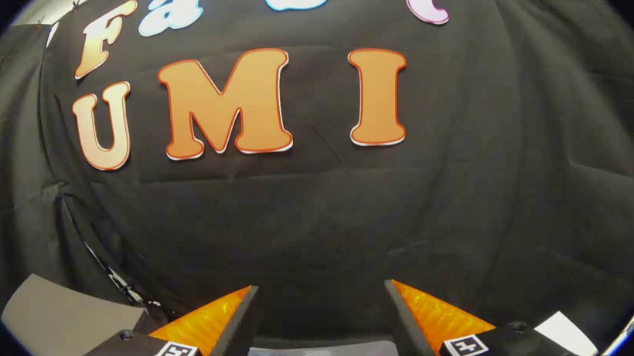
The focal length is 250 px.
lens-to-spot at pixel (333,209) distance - 73.4 cm
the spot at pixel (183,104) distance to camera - 62.7 cm
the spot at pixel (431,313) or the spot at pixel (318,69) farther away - The spot at pixel (318,69)
